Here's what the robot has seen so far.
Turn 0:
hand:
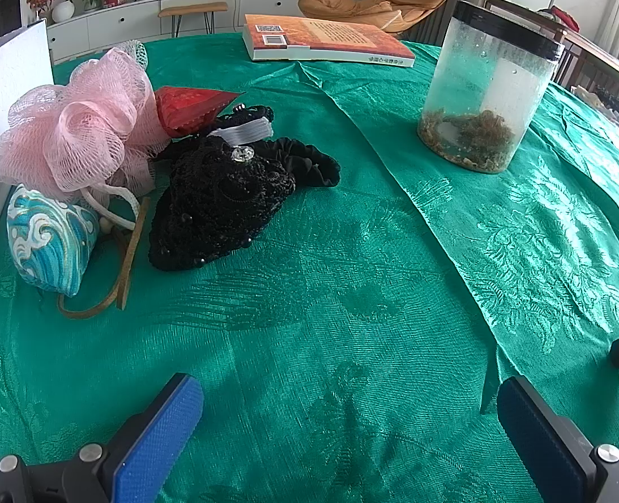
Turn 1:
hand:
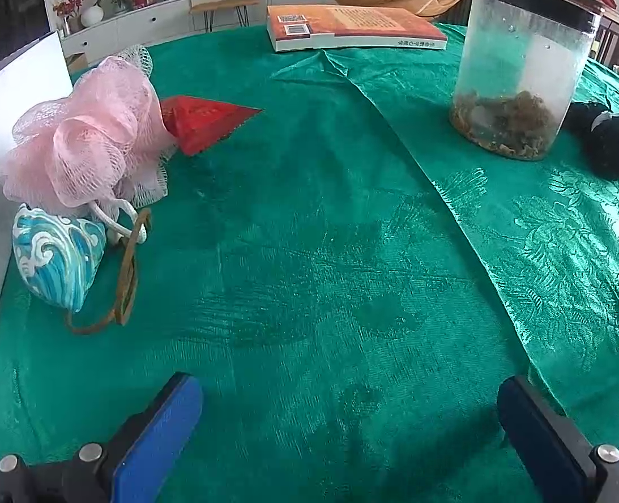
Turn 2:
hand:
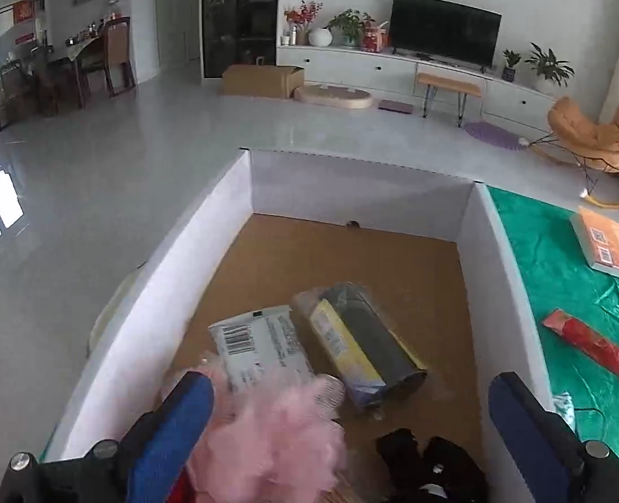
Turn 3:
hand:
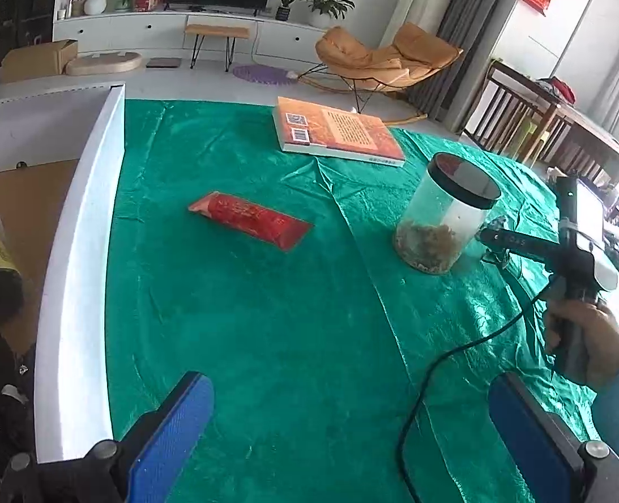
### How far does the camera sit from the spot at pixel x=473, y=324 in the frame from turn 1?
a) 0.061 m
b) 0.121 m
b) 0.121 m

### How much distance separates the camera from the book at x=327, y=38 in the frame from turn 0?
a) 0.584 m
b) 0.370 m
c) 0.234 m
b) 0.370 m

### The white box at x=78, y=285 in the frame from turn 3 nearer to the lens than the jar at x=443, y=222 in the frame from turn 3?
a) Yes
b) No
a) Yes

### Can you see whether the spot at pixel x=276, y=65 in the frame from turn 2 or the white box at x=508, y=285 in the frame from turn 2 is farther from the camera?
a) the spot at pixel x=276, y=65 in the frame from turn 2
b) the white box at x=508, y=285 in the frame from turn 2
a) the spot at pixel x=276, y=65 in the frame from turn 2

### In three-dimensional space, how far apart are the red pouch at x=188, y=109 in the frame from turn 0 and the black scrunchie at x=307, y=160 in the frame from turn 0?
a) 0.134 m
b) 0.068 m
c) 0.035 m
b) 0.068 m

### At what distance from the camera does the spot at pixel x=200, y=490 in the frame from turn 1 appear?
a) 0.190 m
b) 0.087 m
b) 0.087 m

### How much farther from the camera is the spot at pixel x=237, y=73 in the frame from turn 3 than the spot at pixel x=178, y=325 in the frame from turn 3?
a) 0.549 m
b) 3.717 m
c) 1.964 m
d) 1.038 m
c) 1.964 m

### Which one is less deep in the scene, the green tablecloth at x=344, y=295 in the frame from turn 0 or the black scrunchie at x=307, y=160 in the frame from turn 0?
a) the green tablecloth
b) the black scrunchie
a) the green tablecloth

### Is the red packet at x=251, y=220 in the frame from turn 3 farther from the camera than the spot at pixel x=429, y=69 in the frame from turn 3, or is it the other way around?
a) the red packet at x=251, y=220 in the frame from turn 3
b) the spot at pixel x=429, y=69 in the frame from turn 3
b) the spot at pixel x=429, y=69 in the frame from turn 3

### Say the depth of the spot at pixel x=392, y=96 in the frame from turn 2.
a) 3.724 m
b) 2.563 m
b) 2.563 m

